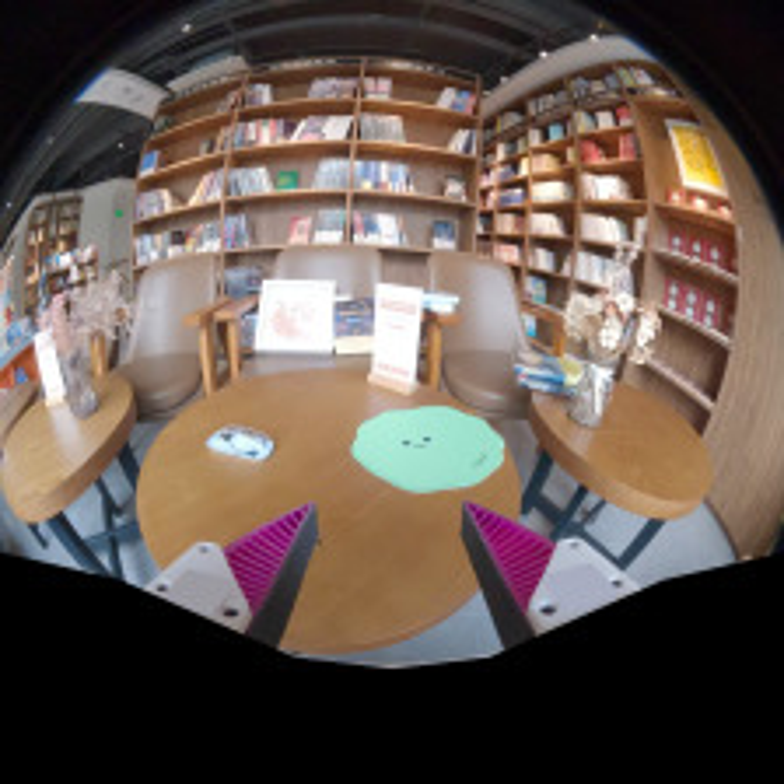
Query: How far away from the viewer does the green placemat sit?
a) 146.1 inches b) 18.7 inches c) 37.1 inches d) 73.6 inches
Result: b
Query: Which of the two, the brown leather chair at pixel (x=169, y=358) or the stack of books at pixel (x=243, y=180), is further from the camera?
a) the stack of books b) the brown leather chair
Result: a
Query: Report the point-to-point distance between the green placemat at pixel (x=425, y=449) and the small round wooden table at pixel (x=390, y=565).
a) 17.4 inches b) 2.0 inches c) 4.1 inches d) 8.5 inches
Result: d
